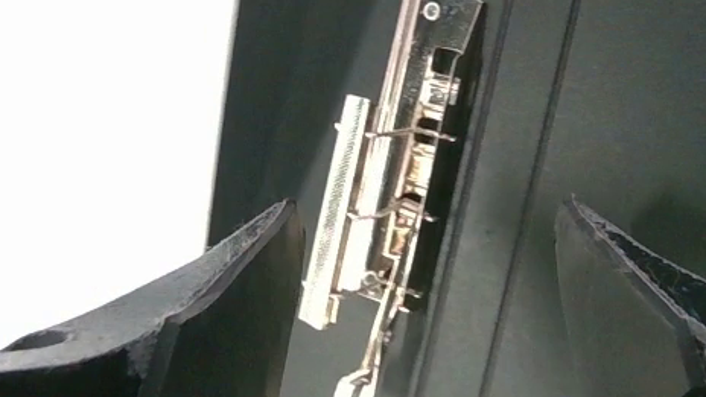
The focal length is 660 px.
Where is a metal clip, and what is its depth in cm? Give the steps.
Location: (378, 215)
Edges: (325, 195), (440, 218)
Size in pixels = √((440 − 325)² + (218 − 195)²) = 117 px
Physical size ≈ 3.5 cm
Distance = focal length × physical size ÷ size in pixels = 660 × 3.5 ÷ 117 = 19.7 cm
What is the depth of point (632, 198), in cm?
17.5
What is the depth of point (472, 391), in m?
0.192
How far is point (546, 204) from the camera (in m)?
0.185
